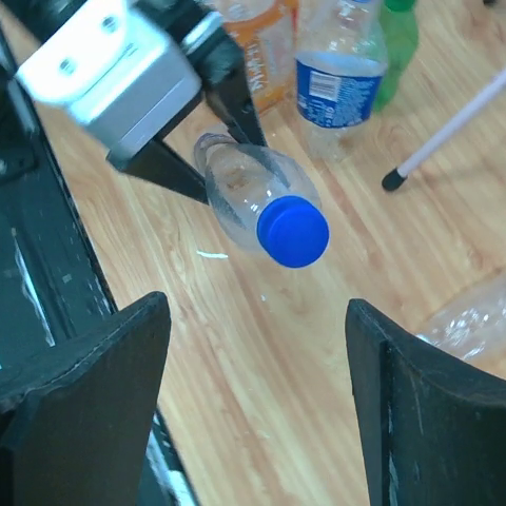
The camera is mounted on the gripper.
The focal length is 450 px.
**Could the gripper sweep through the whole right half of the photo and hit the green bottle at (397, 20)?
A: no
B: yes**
B

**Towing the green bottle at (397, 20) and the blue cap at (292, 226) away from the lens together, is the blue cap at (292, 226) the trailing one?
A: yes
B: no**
A

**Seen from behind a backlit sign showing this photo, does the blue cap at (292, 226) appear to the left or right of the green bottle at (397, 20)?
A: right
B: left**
A

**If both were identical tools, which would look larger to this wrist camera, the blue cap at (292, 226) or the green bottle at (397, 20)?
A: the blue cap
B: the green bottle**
A

